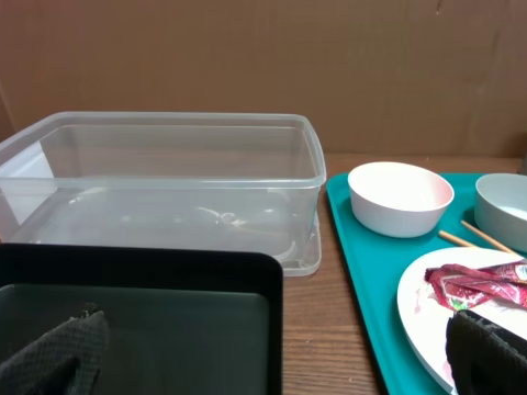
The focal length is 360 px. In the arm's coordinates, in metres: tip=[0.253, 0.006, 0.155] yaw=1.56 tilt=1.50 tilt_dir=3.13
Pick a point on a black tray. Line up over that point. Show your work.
Black tray: at (188, 302)
Going straight down, the gripper lands: below the image
Gap right in the image ≈ -0.073 m
Gap up in the image ≈ 0.160 m
Image right, in the arm's axes = (cos(yaw), sin(yaw)) = (cos(1.56), sin(1.56)) = (0.011, 1.000)
Image up, in the arm's axes = (-sin(yaw), cos(yaw)) = (-1.000, 0.011)
Move = gap right · image right + gap up · image up = -0.073 · (0.011, 1.000) + 0.160 · (-1.000, 0.011) = (-0.161, -0.071) m
Goal = tip + move = (0.253, 0.006) + (-0.161, -0.071) = (0.092, -0.065) m
Length of the move = √((-0.161)² + (-0.071)²) = 0.176 m
Lined up to begin with (within 0.02 m)? 0.176 ≥ 0.02, so no
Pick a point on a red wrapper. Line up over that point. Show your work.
Red wrapper: at (523, 281)
Going straight down, the gripper lands: below the image
Gap right in the image ≈ 0.210 m
Gap up in the image ≈ 0.156 m
Image right, in the arm's axes = (cos(yaw), sin(yaw)) = (cos(1.56), sin(1.56)) = (0.011, 1.000)
Image up, in the arm's axes = (-sin(yaw), cos(yaw)) = (-1.000, 0.011)
Move = gap right · image right + gap up · image up = 0.210 · (0.011, 1.000) + 0.156 · (-1.000, 0.011) = (-0.154, 0.212) m
Goal = tip + move = (0.253, 0.006) + (-0.154, 0.212) = (0.099, 0.218) m
Length of the move = √((-0.154)² + 0.212²) = 0.262 m
Lined up to begin with (within 0.02 m)? 0.262 ≥ 0.02, so no
